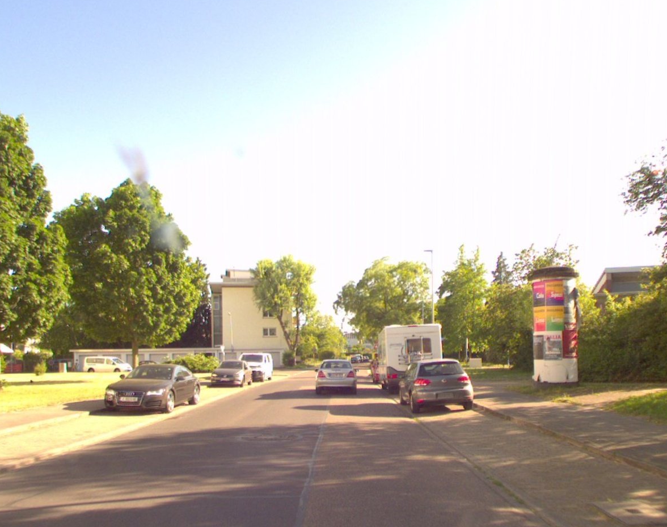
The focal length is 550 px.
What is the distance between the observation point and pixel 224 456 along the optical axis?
8.21m

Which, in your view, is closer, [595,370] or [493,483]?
[493,483]

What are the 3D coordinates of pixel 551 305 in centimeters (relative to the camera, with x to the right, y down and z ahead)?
(739, 148, 1887)

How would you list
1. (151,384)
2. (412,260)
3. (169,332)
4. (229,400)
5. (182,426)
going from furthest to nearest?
(412,260)
(169,332)
(229,400)
(151,384)
(182,426)

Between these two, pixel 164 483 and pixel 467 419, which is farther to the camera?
pixel 467 419

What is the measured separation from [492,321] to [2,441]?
3399cm

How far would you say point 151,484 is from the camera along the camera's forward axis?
649 cm

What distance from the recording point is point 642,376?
19.8 m

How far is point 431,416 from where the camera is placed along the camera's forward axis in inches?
566

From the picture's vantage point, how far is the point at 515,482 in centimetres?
654

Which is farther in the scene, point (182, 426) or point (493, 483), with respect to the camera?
point (182, 426)

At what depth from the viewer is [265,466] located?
24.3 ft

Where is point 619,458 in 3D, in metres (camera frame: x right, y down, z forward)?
(4.08, 2.75, 7.61)

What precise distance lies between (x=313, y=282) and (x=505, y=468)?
71.4 m

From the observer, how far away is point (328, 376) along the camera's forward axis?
2085 centimetres

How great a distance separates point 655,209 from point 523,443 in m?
8.59

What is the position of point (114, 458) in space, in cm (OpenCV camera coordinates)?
(-360, 313, 856)

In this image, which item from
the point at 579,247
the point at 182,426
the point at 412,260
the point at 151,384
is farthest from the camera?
the point at 412,260

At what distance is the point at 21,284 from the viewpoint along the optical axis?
2063cm

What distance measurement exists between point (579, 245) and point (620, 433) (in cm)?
3727

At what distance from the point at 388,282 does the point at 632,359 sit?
4907cm

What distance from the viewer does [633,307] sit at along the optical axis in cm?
2186

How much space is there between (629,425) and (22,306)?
20308 mm
